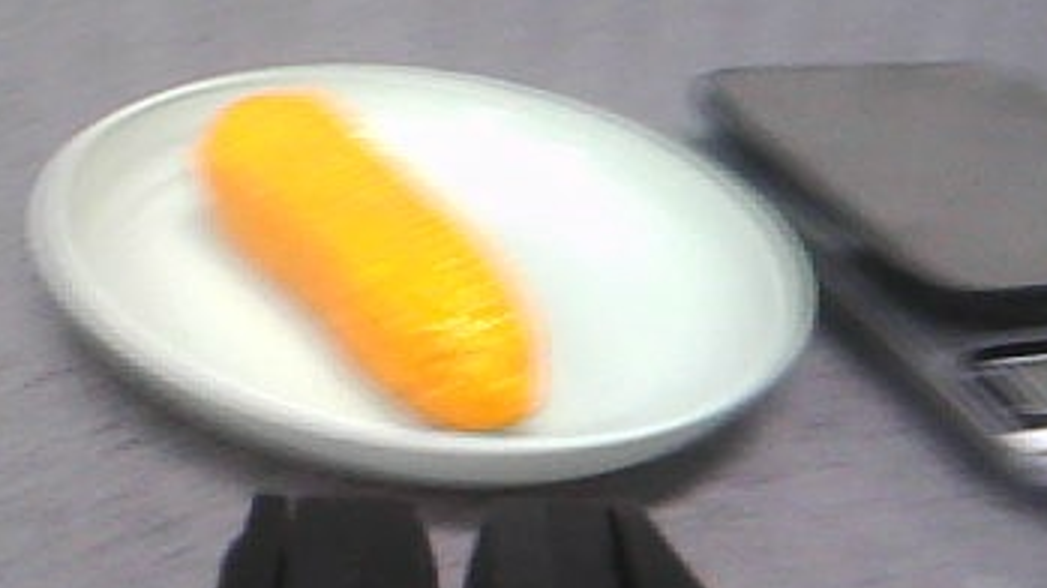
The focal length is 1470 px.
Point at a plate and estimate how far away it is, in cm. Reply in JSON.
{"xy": [667, 283], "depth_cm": 41.4}
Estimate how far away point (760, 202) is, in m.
0.440
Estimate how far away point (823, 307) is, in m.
0.418
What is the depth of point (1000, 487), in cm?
36.4
